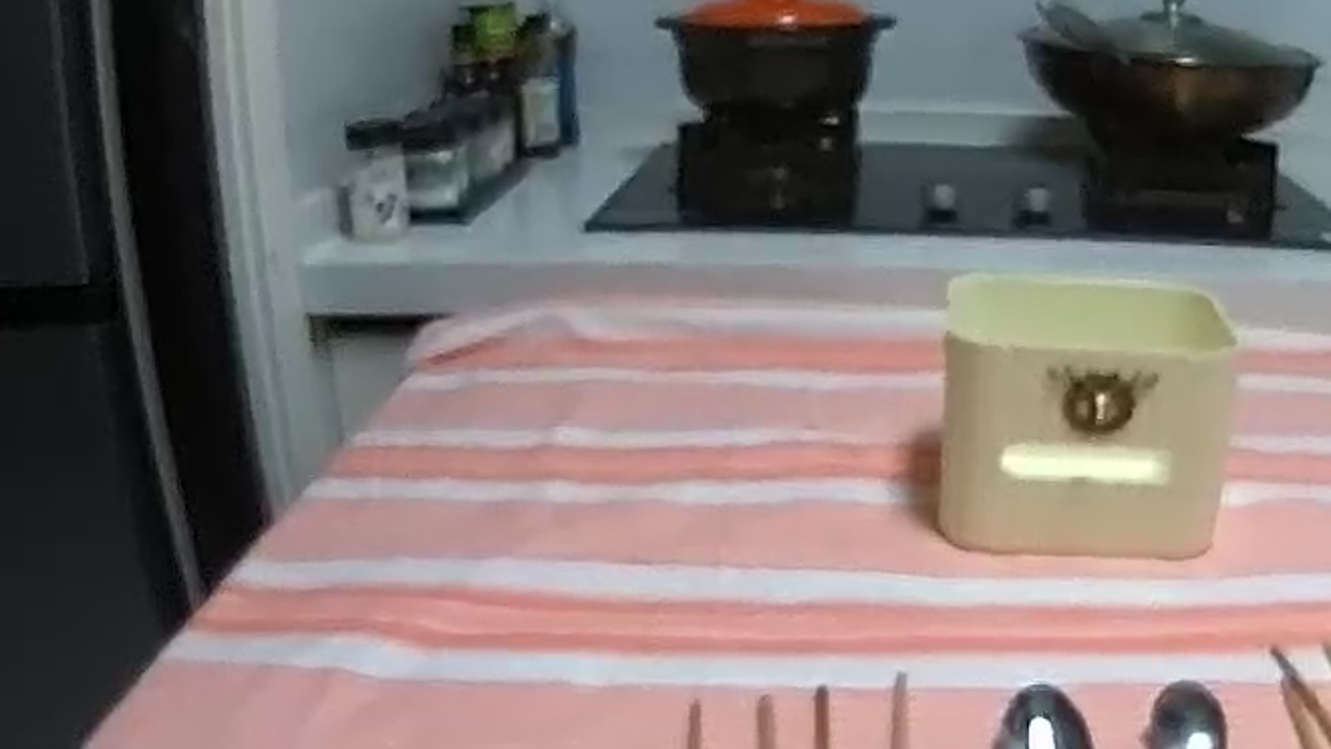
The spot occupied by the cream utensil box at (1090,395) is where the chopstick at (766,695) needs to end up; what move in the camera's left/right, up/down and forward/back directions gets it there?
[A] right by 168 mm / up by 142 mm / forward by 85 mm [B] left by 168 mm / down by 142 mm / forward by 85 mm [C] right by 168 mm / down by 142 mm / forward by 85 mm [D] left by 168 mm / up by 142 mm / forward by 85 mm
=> A
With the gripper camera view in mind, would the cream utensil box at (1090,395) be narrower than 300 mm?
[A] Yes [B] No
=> A
